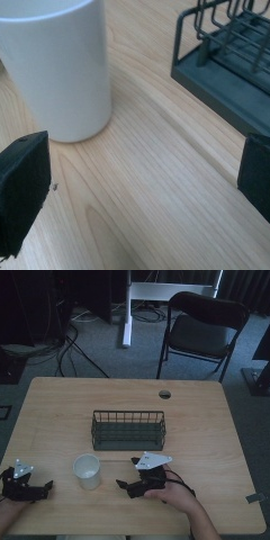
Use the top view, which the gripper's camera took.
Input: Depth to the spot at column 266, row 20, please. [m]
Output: Relative to the camera, the spot at column 266, row 20 sits at a depth of 0.22 metres.
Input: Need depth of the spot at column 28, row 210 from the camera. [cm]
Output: The distance between the lens and the spot at column 28, row 210 is 7 centimetres.
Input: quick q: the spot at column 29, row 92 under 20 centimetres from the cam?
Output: Yes.
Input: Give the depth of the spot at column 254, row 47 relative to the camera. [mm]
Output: The camera sees the spot at column 254, row 47 at a depth of 222 millimetres.
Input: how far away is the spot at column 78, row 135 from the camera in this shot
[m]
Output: The spot at column 78, row 135 lies at roughly 0.18 metres from the camera.
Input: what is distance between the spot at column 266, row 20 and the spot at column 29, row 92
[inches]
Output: The 3D distance between the spot at column 266, row 20 and the spot at column 29, row 92 comes to 8 inches.
